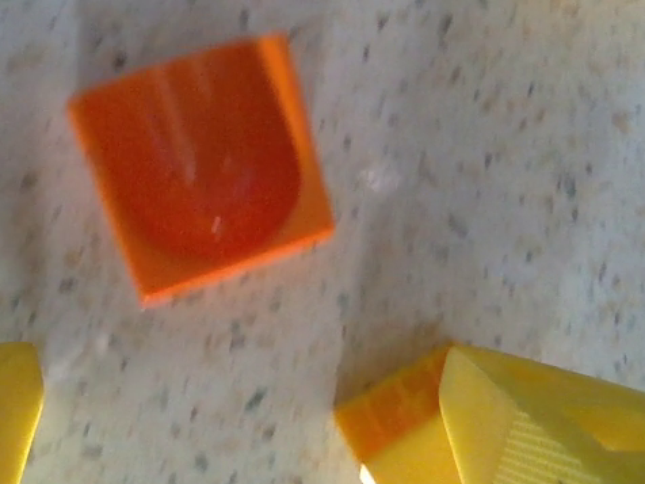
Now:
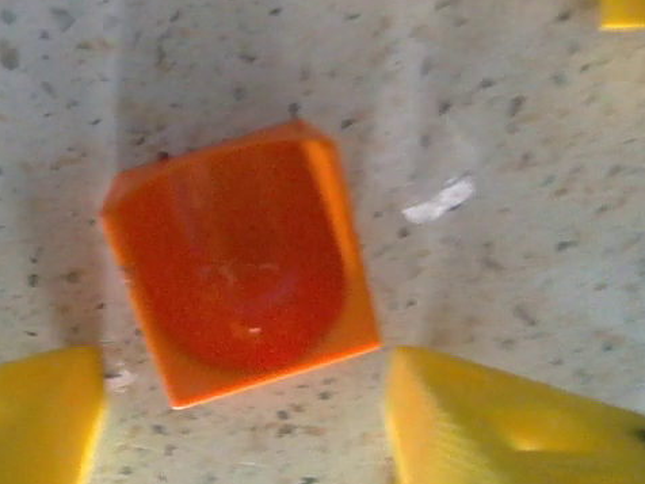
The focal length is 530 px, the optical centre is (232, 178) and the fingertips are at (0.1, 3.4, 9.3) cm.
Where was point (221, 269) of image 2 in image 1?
[184, 164]
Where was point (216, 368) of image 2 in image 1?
[180, 259]
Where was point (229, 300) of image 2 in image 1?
[192, 193]
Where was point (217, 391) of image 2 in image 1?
[182, 281]
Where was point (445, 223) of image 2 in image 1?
[384, 133]
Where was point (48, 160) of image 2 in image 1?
[4, 58]
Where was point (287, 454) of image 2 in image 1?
[239, 368]
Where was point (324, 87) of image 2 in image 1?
out of view
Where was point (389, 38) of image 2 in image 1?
out of view
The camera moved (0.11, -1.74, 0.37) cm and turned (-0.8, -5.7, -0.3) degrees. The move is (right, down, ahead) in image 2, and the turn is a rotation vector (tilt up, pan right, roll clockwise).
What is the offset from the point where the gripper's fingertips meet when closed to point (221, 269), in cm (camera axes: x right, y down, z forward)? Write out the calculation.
Same point in image 1: (184, 164)
Lens distortion: small
Without the rotation = (184, 164) rotated by (0.8, 5.7, 0.3) degrees = (237, 157)
Shift in y = 157 − 269 = -112 px
Pixels from centre = 157 − 178 = -21 px
Depth = (focal length × move down − pixels from centre × move ahead) / shift = (530 × (-1.74) − (-21) × 0.37) / (-112) = (-922.2 − (-7.77)) / (-112) = -914.43 / (-112) = 8.2 cm
Right of the camera = (x − centre x) × depth / focal length = (221 − 232) × 8.2 / 530 = -0.2 cm
Down from the camera = (y − centre y) × depth / focal length = (269 − 178) × 8.2 / 530 = 1.4 cm
Offset = (right, down, depth) − fingertips = (-0.2, 1.4, 8.2) − (0.1, 3.4, 9.3) = (-0.3, -2.0, -1.1) cm
Between the fingers? no
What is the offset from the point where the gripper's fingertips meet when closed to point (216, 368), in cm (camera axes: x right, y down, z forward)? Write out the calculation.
Same point in image 1: (180, 259)
Lens distortion: small
Without the rotation = (180, 259) rotated by (0.8, 5.7, 0.3) degrees = (233, 251)
Shift in y = 251 − 368 = -117 px
Pixels from centre = 251 − 178 = 73 px
Depth = (focal length × move down − pixels from centre × move ahead) / shift = (530 × (-1.74) − 73 × 0.37) / (-117) = (-922.2 − 27.01) / (-117) = -949.21 / (-117) = 8.1 cm
Right of the camera = (x − centre x) × depth / focal length = (216 − 232) × 8.1 / 530 = -0.2 cm
Down from the camera = (y − centre y) × depth / focal length = (368 − 178) × 8.1 / 530 = 2.9 cm
Offset = (right, down, depth) − fingertips = (-0.2, 2.9, 8.1) − (0.1, 3.4, 9.3) = (-0.3, -0.5, -1.2) cm
Between the fingers? yes
